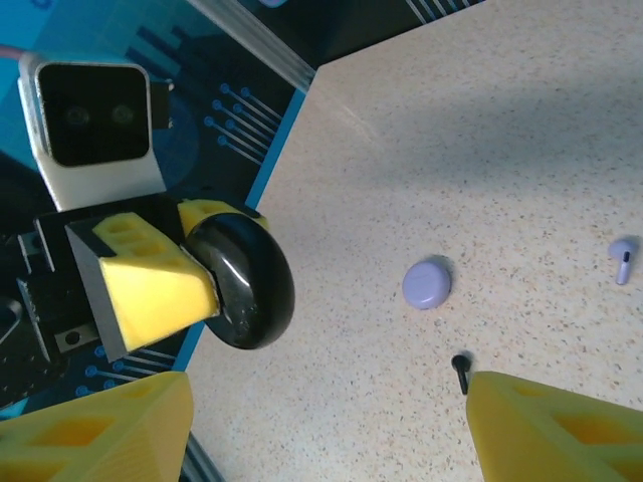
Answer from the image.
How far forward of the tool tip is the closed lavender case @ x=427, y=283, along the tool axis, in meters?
0.256 m
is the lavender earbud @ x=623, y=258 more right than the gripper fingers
yes
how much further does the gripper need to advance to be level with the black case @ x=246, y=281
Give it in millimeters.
36 mm
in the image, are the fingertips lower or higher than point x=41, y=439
higher
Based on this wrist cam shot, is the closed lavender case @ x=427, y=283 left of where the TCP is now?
no
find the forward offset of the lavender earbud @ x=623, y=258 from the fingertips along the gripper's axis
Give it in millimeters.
176 mm
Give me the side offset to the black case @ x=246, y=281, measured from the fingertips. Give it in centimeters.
2.5 cm left
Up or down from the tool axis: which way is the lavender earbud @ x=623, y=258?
down
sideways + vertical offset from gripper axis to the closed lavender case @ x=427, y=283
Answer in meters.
0.098 m right / 0.129 m down
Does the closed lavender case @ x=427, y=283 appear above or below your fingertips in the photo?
above
